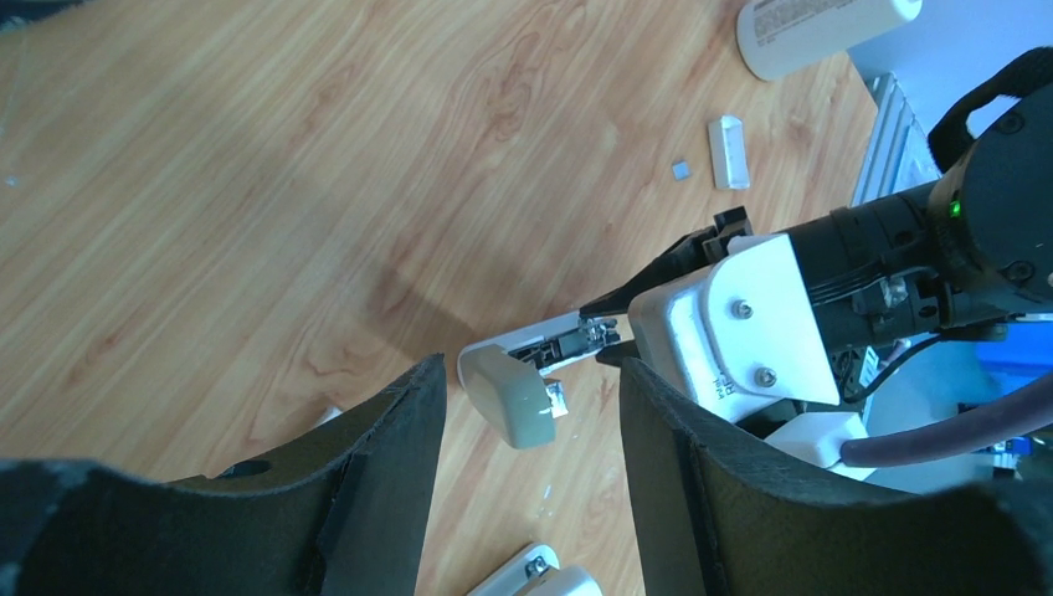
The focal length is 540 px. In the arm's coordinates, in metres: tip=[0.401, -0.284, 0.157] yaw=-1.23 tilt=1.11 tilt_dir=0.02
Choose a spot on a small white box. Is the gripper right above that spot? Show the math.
Small white box: pixel (725, 127)
Where the gripper would land: (376, 367)
Offset right in the picture ~ 0.282 m
Offset up in the picture ~ 0.202 m
Picture right, in the arm's axes = (cos(yaw), sin(yaw)) = (cos(-1.23), sin(-1.23)) = (0.334, -0.942)
Picture up, in the arm's axes = (-sin(yaw), cos(yaw)) = (0.942, 0.334)
Move = offset right * picture right + offset up * picture up = 0.282 * (0.334, -0.942) + 0.202 * (0.942, 0.334) = (0.284, -0.198) m
New position = tip + move = (0.401, -0.284) + (0.284, -0.198) = (0.685, -0.482) m
Distance to move = sqrt(0.284**2 + (-0.198)**2) = 0.346 m
Lined up (within 0.02 m)? 0.346 >= 0.02, so no
